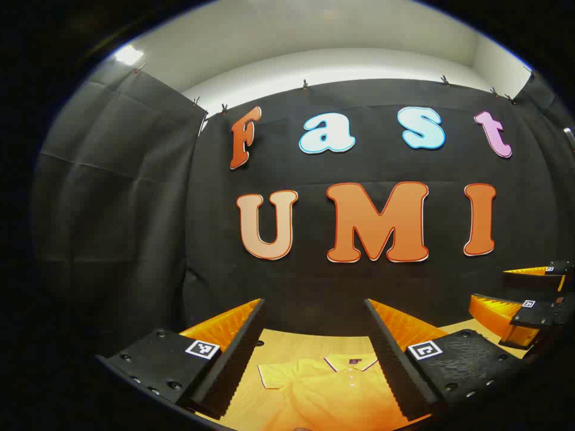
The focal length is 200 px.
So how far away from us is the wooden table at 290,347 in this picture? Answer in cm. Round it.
56 cm
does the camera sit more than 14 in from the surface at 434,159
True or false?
True
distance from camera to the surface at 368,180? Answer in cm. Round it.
65 cm
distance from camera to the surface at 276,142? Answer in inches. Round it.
32 in
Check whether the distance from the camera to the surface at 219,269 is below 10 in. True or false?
False
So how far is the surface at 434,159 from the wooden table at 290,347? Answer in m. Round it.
1.00 m
